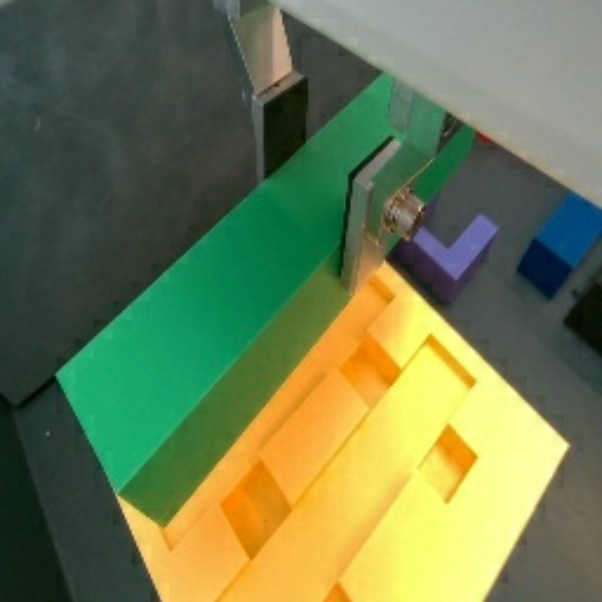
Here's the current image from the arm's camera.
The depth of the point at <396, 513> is 9 in.
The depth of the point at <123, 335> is 4 in.
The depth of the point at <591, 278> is 14 in.
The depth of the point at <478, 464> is 9 in.
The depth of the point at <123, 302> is 14 in.
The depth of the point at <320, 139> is 6 in.
